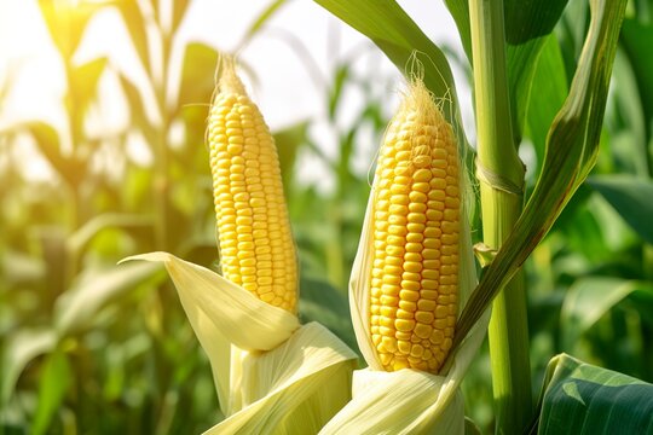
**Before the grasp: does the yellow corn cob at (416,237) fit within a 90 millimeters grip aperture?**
yes

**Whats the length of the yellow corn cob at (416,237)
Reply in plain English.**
I'd say 165 millimeters.

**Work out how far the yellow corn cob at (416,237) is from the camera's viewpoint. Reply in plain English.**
It's roughly 649 millimeters from the lens.

